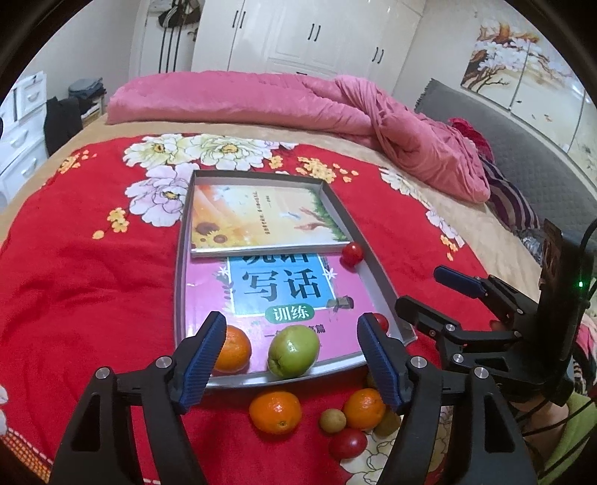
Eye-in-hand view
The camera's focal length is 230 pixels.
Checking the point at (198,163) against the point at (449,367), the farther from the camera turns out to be the point at (198,163).
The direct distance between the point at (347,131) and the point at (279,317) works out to 0.728 m.
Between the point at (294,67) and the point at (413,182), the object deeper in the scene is the point at (294,67).
